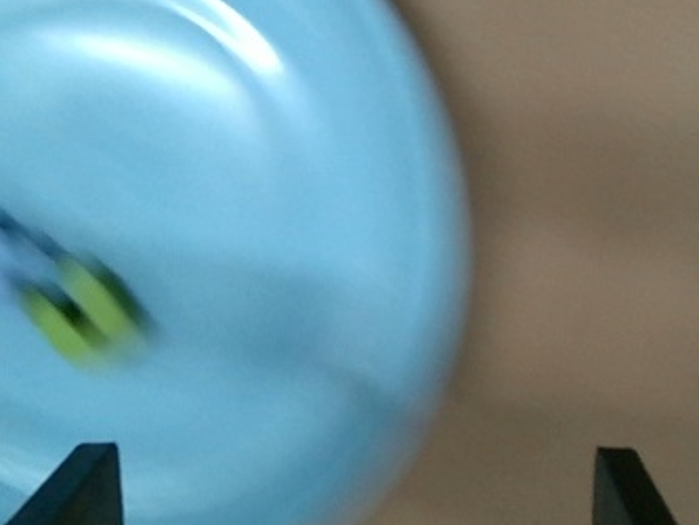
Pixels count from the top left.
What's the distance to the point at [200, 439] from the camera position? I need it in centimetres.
The depth is 22.8 centimetres.
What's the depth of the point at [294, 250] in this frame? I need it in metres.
I'd estimate 0.212 metres.
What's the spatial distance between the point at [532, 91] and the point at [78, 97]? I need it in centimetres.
I'd say 11.7 centimetres.
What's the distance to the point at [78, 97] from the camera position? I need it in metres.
0.214 metres, roughly.
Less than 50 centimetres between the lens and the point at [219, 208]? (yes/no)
Yes
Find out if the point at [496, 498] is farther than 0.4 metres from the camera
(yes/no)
No
